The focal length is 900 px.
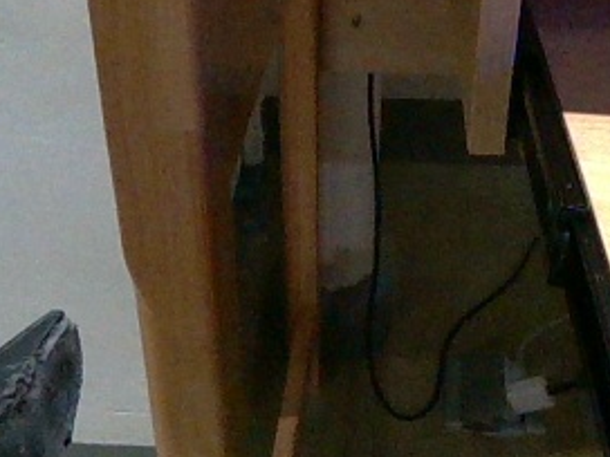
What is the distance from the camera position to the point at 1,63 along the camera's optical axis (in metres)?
0.655

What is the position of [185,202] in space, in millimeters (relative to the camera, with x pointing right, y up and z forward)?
(-47, 11, 358)

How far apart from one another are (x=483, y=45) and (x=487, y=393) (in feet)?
2.543

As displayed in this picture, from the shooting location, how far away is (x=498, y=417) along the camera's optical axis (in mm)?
1000

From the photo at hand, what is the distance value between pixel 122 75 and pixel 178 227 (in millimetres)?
70

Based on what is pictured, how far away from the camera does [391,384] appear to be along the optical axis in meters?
1.054

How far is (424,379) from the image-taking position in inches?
41.54

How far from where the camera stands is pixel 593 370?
0.220 meters

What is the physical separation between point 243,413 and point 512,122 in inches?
8.65

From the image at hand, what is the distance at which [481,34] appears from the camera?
30.8 centimetres

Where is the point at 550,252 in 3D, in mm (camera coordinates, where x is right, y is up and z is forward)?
(71, -7, 258)

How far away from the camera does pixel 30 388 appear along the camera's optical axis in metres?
0.089

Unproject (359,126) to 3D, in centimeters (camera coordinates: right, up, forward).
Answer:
(5.7, 10.5, 91.4)

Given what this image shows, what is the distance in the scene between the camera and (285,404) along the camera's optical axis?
918 mm

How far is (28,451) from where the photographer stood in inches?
3.54
